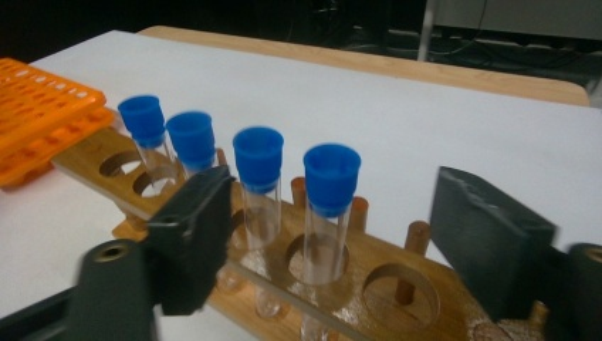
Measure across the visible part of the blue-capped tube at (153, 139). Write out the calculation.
Real size ≈ 4.3 cm
Edge pixels: (135, 97), (173, 186)
Size in the image = √((173 − 135)² + (186 − 97)²) = 97 px
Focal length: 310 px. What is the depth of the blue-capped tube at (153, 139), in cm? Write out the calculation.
Distance = focal length × real size ÷ size in the image = 310 × 4.3 ÷ 97 = 13.7 cm
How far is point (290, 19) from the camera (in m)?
1.53
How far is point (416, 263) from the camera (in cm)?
10.5
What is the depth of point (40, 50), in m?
1.04
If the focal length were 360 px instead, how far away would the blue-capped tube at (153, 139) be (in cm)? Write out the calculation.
Distance = focal length × real size ÷ size in the image = 360 × 4.3 ÷ 97 = 16.0 cm
